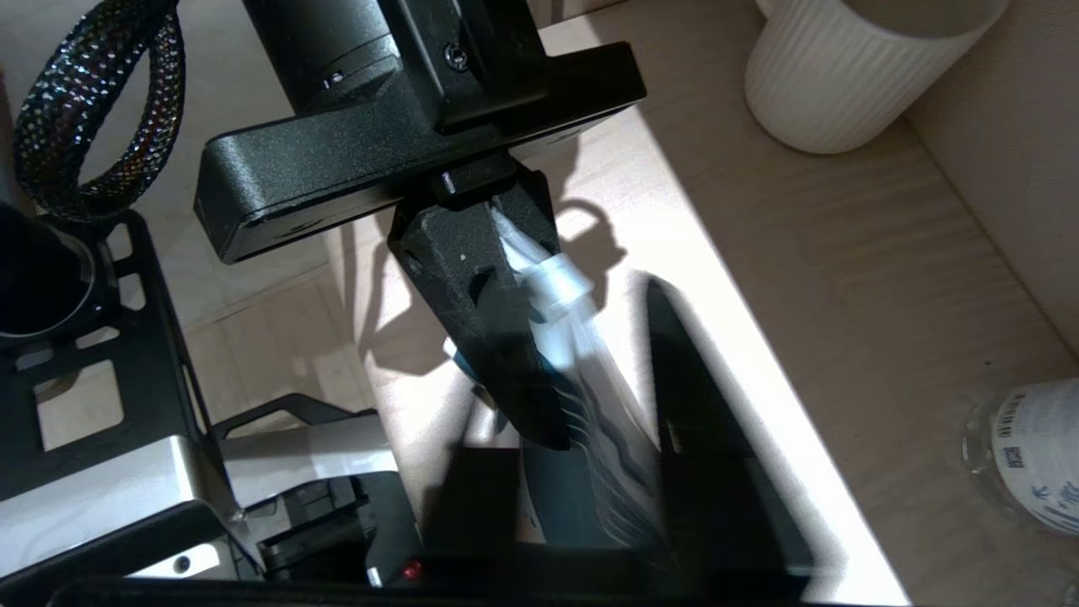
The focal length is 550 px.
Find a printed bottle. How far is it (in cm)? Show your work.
Location: (1028, 454)
Opposite edges: (1020, 387), (1020, 516)
Apparent span = 516 - 387 = 129 px
Physical span ≈ 5.9 cm
Distance = focal length · physical span / apparent span = 550 · 5.9 / 129 = 25.2 cm
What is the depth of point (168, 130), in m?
0.118
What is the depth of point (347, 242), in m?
0.320
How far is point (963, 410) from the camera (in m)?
0.276
